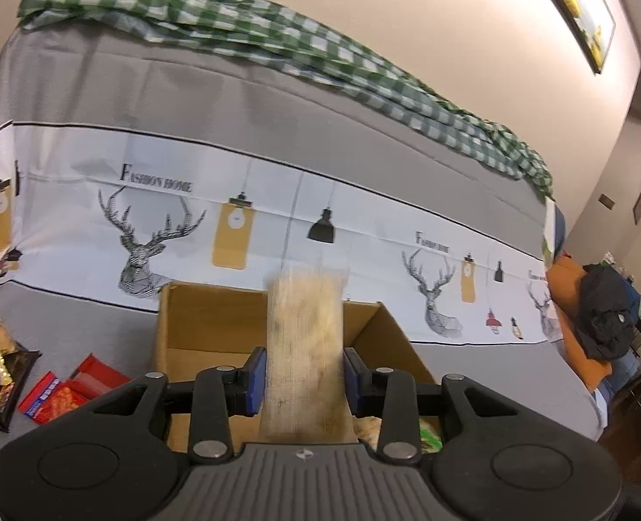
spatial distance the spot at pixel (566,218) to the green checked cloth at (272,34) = 1.812 m.
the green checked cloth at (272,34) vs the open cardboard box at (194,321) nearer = The open cardboard box.
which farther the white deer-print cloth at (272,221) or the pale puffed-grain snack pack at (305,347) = The white deer-print cloth.
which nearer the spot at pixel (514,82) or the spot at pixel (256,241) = The spot at pixel (256,241).
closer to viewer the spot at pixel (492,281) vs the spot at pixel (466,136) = The spot at pixel (466,136).
